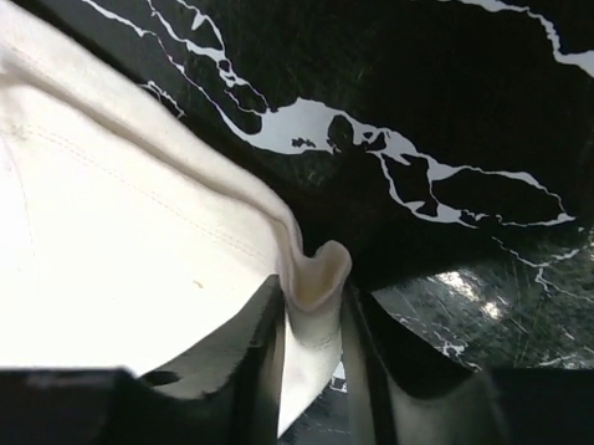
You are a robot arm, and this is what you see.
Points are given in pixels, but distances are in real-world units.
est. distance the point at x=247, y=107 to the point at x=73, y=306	0.17 m
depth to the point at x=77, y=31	0.14 m
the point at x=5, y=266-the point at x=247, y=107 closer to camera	the point at x=247, y=107
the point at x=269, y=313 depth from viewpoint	0.11 m
